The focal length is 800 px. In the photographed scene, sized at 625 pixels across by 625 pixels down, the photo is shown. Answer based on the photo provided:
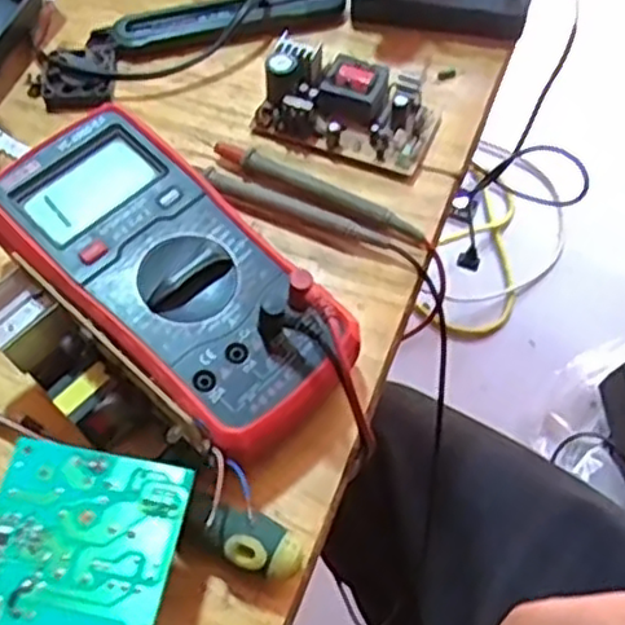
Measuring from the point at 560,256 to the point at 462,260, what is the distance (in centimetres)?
18.2

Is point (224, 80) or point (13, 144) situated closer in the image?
point (13, 144)

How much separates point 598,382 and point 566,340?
87mm

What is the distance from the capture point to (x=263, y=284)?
36.4 centimetres

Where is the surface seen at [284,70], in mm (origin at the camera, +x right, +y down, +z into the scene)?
(-16, -133, 440)

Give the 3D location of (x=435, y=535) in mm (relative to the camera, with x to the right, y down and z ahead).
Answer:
(76, 137, 493)

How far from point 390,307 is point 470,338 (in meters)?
0.65

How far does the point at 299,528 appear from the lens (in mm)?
344

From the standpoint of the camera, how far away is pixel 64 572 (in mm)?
290

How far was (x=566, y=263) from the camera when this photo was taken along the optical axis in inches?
42.28

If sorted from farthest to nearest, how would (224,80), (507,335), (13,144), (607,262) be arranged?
1. (607,262)
2. (507,335)
3. (224,80)
4. (13,144)

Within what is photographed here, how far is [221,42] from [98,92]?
3.18 inches

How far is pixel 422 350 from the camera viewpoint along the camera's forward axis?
3.376ft

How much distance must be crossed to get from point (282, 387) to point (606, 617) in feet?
0.53

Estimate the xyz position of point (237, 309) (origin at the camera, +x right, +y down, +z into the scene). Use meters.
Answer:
(-0.033, -0.001, 0.355)

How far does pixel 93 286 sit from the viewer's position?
354 millimetres

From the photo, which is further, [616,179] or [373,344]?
[616,179]

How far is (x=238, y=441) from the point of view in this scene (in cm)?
33.0

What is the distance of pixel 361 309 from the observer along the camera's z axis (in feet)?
1.32

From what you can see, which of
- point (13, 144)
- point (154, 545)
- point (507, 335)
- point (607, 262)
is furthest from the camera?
point (607, 262)

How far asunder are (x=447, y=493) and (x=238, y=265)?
8.88 inches

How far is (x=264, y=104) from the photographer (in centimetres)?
45.5

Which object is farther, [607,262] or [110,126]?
[607,262]
